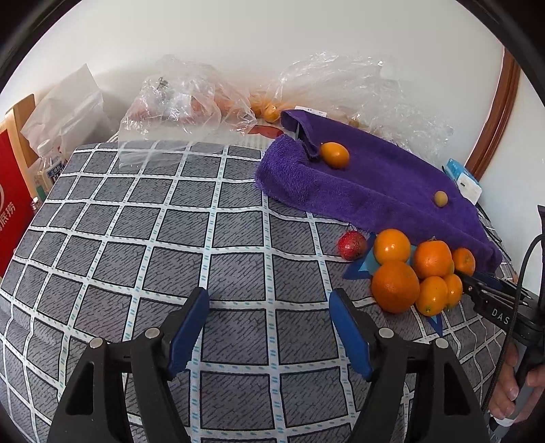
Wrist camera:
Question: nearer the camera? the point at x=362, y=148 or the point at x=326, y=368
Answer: The point at x=326, y=368.

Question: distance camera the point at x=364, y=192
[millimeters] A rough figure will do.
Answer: 164 mm.

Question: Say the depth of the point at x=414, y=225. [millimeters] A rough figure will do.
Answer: 172 mm.

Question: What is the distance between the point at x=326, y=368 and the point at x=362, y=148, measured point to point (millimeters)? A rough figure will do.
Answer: 328 mm.

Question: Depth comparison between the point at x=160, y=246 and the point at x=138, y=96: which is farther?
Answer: The point at x=138, y=96.

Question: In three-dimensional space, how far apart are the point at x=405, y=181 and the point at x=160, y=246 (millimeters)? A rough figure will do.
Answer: 348 mm.

